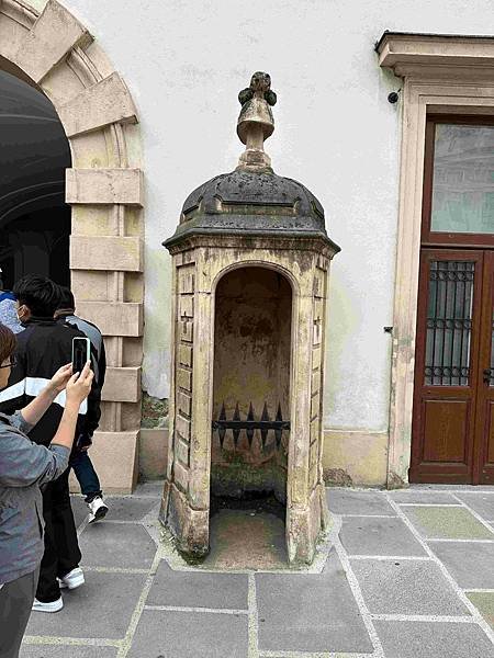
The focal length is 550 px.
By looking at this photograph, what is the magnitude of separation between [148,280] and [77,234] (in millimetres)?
725

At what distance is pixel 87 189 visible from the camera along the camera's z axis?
15.6 ft

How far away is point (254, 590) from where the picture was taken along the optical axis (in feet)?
10.4

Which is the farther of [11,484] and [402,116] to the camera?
[402,116]

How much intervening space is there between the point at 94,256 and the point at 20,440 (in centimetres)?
310

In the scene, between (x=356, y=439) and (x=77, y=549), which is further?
(x=356, y=439)

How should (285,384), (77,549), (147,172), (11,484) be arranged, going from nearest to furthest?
(11,484) < (77,549) < (285,384) < (147,172)

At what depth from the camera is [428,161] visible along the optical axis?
5117mm

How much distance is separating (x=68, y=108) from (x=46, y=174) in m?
4.86

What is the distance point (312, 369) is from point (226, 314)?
0.97 meters

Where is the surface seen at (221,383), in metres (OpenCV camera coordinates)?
(-0.20, 0.42, 4.28)

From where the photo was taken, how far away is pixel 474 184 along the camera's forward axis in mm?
5246

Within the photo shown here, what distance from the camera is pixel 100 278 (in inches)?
189

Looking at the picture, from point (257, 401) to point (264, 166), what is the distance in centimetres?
176

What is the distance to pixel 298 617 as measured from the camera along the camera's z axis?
2926mm

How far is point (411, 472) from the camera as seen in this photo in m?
5.21

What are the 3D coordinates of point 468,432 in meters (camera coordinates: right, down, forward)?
(2.09, 0.98, 5.21)

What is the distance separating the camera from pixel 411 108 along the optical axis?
487 centimetres

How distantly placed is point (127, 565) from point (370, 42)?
4.61 metres

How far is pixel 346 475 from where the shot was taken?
5.04 meters

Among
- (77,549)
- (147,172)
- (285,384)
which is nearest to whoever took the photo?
(77,549)

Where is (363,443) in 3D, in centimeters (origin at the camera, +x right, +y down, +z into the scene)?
(106, 104, 502)

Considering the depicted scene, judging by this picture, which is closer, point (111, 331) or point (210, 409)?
point (210, 409)
